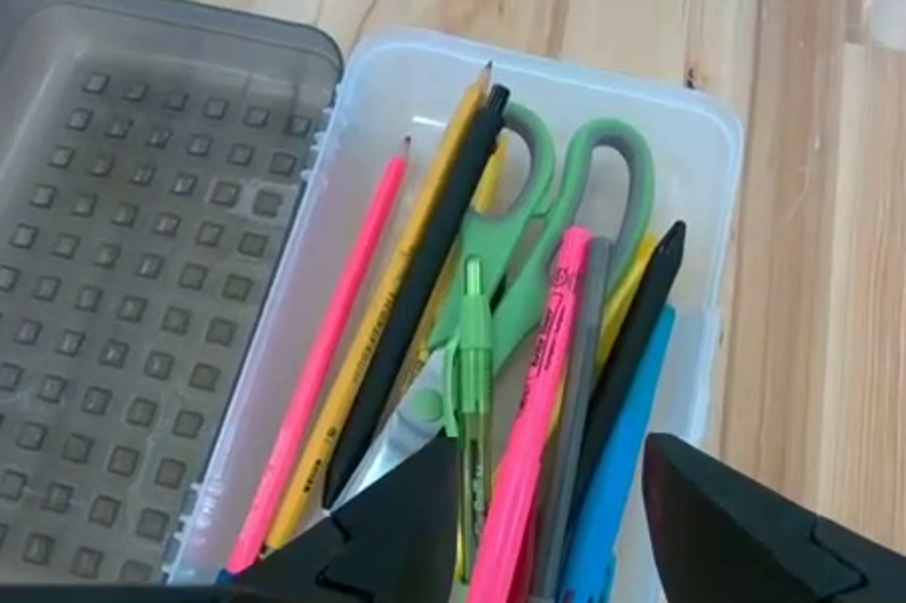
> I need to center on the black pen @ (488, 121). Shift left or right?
Left
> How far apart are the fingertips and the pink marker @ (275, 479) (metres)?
~0.12m
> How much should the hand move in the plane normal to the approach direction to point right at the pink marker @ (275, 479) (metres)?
0.08m to the left; 0.05m down
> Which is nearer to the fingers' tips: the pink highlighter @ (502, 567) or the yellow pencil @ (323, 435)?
The pink highlighter
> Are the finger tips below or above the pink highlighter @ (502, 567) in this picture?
Above
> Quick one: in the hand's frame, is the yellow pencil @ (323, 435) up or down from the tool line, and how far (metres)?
0.04m down
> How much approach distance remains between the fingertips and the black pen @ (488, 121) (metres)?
~0.13m
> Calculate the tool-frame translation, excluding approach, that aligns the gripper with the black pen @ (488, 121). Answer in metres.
0.01m to the left; 0.05m up
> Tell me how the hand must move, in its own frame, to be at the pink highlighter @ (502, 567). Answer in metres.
0.01m to the left; 0.06m down; 0.05m forward
